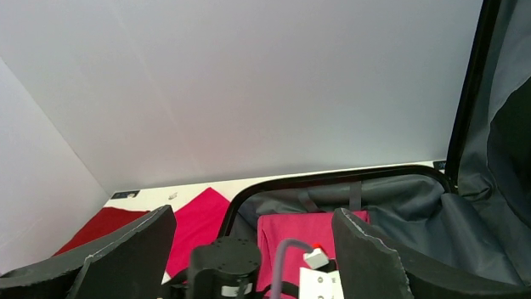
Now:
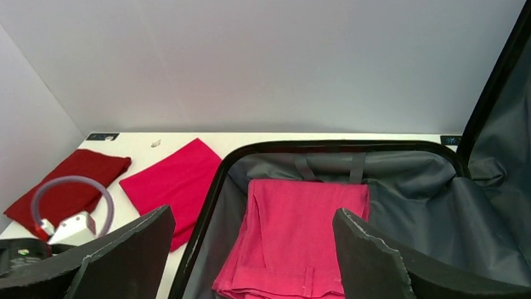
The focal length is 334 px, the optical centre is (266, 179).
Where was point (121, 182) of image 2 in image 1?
hidden
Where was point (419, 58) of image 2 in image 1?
[399, 94]
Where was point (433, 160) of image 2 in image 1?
[423, 181]
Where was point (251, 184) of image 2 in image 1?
[259, 220]
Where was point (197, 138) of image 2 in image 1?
[209, 187]
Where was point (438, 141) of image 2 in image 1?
[431, 166]
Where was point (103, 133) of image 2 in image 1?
[125, 192]
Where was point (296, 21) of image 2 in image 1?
[287, 75]
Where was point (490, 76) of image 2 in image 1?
[460, 102]
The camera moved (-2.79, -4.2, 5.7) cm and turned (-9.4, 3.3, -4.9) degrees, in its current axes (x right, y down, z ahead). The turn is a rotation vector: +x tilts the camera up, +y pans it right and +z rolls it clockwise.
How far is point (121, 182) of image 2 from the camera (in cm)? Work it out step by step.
Same point in image 1: hidden, so can't triangulate
Depth ≈ 79.7 cm
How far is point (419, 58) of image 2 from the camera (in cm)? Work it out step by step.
Same point in image 1: (399, 94)
Lens distortion: small
With the camera's turn undone = (399, 94) rotated by (9.4, -3.3, 4.9) degrees = (393, 47)
Parallax in x = 393 - 419 = -26 px
Pixels from centre = 393 - 266 = 127 px
Depth = (focal length · move right - pixels from centre · move ahead) / parallax = (334 · (-2.79) - 127 · 5.7) / (-26) = (-931.86 - 723.9) / (-26) = -1655.76 / (-26) = 63.7 cm
